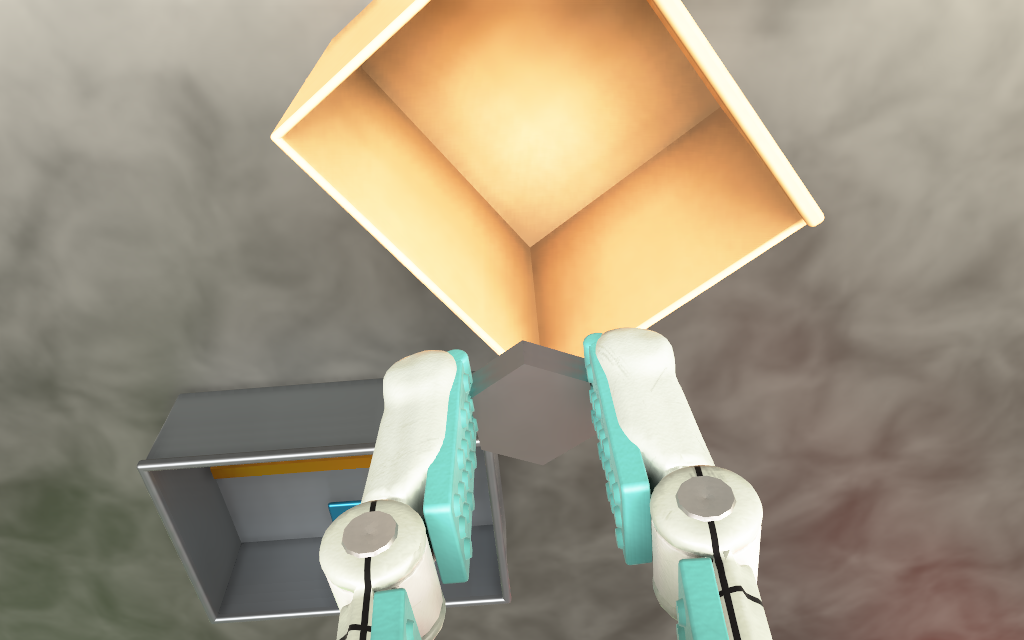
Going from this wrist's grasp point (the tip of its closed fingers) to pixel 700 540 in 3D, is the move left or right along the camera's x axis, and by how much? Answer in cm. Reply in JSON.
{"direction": "right", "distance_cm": 1.8}

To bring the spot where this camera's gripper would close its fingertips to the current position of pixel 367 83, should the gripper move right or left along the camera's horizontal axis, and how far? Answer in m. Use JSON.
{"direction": "left", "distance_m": 0.067}

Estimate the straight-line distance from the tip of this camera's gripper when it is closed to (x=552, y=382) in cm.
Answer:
0.7

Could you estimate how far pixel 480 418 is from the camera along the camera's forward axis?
126 millimetres

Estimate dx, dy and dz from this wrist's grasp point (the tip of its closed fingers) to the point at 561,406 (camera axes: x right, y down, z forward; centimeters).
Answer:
(0.5, -0.2, 0.6)

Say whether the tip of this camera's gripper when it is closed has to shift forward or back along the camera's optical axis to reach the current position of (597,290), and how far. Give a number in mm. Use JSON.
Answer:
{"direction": "forward", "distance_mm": 210}

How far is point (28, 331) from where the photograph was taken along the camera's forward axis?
0.428 metres

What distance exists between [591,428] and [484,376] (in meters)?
0.020

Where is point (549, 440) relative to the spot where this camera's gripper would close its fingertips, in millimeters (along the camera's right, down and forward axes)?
(3, 4, 10)

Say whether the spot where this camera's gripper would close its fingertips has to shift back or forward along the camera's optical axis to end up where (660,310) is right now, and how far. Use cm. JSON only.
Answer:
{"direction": "forward", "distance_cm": 17.0}

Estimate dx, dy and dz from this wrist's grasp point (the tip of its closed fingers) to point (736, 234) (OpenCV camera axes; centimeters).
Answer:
(7.9, -4.7, 17.0)

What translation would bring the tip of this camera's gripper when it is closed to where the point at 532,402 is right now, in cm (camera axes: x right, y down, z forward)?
(0.0, -0.3, 0.5)

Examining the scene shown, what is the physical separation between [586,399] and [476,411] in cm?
1.8

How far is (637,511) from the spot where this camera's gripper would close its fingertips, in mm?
26

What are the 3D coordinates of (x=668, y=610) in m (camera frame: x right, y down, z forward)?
(0.019, 0.036, 0.097)

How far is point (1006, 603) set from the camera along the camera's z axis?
58.6 cm

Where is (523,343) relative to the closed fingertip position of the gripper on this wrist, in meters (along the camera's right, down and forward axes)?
(-0.001, -0.012, 0.005)

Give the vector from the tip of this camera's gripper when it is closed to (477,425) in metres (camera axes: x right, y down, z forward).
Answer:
(-0.009, 0.001, 0.007)

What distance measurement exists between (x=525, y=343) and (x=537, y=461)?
0.070 ft

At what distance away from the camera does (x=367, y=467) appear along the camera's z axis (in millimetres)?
469
